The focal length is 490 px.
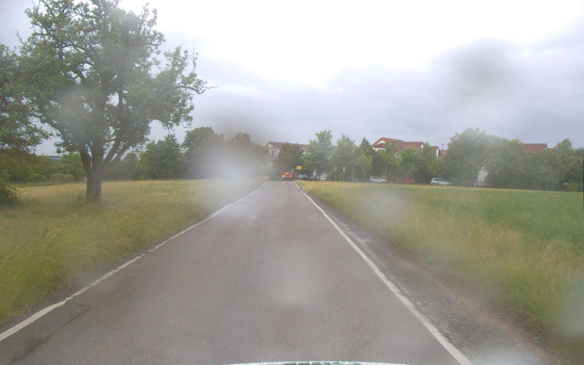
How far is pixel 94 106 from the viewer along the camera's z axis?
19.2m

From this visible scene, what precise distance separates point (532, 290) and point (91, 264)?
6.95m

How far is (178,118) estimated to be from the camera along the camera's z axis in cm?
1894

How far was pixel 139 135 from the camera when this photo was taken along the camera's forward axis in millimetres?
20384

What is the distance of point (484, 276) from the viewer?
6.73 m

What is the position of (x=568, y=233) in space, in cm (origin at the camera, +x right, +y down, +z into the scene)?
(561, 107, 1016)

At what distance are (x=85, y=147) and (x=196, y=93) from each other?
4.74m

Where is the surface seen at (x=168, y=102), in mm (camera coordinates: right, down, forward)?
(-4487, -2566, 17116)

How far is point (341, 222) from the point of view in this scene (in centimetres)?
1625

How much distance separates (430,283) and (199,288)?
3.35m

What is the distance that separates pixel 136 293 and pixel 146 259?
253 cm

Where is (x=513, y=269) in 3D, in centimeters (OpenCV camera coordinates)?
(280, 110, 634)

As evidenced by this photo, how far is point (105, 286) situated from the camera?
6798mm

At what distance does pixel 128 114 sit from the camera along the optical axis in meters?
18.2

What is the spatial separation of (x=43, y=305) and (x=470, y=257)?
6392 mm

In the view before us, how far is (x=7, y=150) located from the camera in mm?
20432

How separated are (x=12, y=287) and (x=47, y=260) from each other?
485mm

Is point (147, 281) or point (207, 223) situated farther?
point (207, 223)

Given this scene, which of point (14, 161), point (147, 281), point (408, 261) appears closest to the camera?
point (147, 281)

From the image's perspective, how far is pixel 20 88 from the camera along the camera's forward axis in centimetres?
1486

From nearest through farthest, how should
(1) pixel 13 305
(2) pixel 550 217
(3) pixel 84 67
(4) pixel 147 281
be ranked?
(1) pixel 13 305, (4) pixel 147 281, (2) pixel 550 217, (3) pixel 84 67

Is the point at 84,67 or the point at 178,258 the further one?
the point at 84,67
